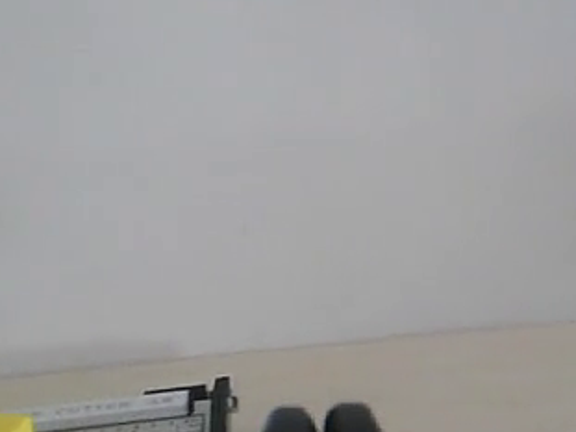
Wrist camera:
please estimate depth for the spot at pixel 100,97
~64.6 cm
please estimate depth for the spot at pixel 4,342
~71.2 cm
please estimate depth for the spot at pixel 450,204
~68.3 cm
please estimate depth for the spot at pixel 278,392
~65.8 cm
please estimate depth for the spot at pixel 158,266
~69.3 cm
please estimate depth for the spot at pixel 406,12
~63.1 cm
